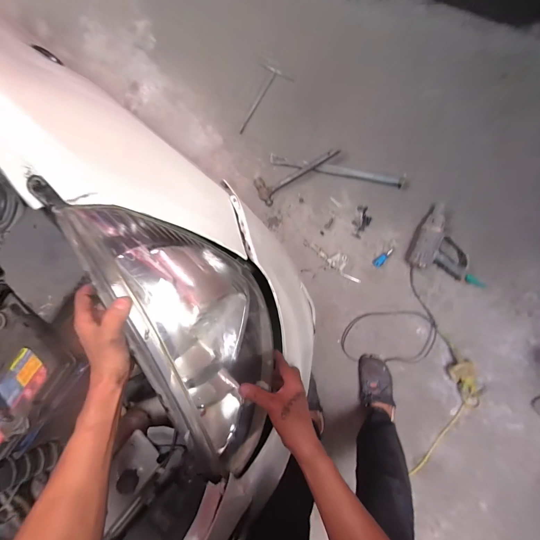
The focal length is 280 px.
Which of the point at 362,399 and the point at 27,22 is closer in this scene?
the point at 362,399

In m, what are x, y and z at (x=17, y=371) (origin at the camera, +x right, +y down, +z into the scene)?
(-0.397, 0.160, 0.435)

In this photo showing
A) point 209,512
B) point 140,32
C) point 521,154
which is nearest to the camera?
point 209,512

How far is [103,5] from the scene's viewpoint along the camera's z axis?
1.418 m

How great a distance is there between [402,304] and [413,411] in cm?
41.0

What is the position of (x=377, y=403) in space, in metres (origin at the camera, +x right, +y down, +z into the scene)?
(0.391, 0.487, 1.008)

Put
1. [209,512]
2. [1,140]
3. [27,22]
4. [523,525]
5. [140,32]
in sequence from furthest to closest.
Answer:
[27,22] > [140,32] > [523,525] > [209,512] > [1,140]

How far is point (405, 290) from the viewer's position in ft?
3.455

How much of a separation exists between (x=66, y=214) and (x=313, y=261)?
87.8cm

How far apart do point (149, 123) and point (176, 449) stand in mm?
1394

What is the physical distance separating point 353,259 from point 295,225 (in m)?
0.274

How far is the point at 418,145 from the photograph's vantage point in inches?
44.86

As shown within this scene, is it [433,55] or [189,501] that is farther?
[433,55]

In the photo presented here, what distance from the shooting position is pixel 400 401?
3.594ft

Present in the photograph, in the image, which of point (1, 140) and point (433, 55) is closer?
point (1, 140)

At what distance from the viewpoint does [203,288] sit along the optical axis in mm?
437

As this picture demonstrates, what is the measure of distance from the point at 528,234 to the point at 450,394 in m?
0.609

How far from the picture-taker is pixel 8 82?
0.450 meters

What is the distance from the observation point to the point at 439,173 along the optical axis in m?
1.058

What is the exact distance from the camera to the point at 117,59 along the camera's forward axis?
4.507 ft

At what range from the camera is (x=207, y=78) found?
1298 mm

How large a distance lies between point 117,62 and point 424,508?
2.376 metres

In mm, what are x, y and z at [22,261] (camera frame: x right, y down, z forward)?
(-394, -14, 441)
